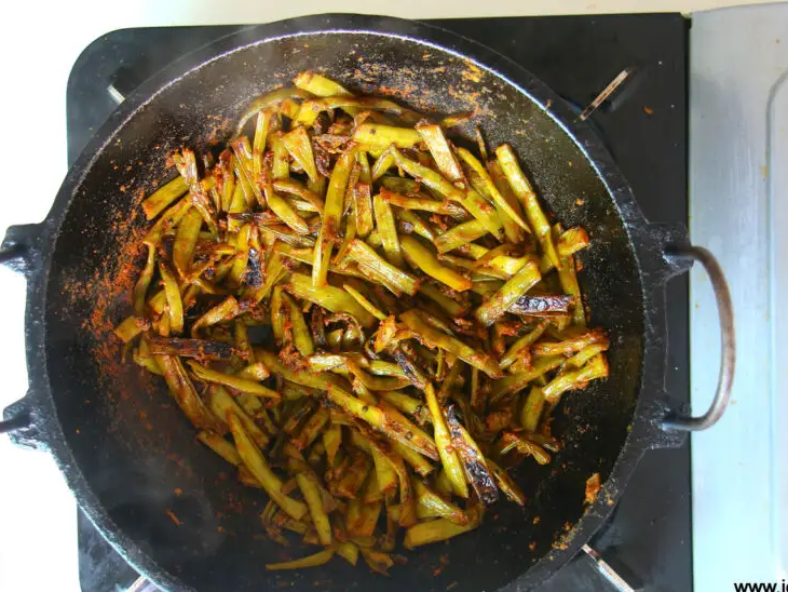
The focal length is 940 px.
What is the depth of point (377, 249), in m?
0.490
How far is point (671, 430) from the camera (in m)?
0.401
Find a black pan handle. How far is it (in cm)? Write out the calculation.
Pixel: (724, 337)
Opposite edges: (709, 251), (709, 426)
Size in pixels = 426 − 251 = 175 px
Actual size ≈ 7.3 cm
Depth = focal length × actual size / size in pixels = 940 × 7.3 / 175 = 39.2 cm
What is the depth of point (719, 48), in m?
0.465
